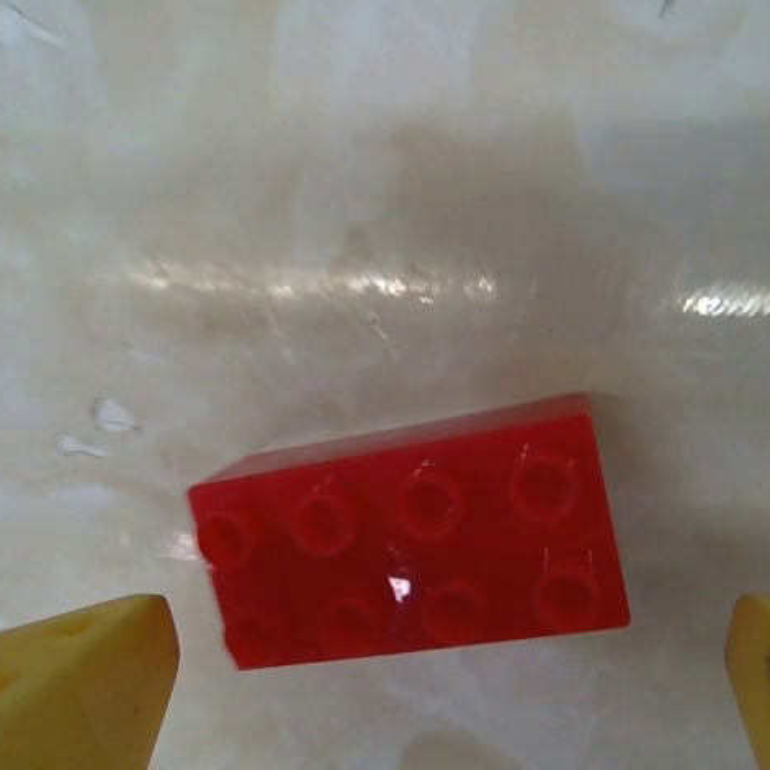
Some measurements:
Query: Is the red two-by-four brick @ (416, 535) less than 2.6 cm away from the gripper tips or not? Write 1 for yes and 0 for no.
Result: 1
